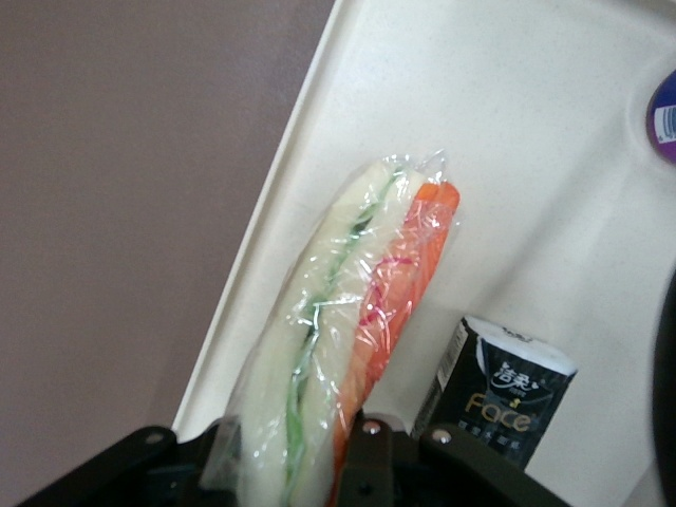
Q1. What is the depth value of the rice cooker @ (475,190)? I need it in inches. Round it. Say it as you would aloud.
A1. not in the image

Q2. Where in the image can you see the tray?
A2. (507,160)

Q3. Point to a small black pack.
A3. (502,391)

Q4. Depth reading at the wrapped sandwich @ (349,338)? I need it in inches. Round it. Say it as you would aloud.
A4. five inches

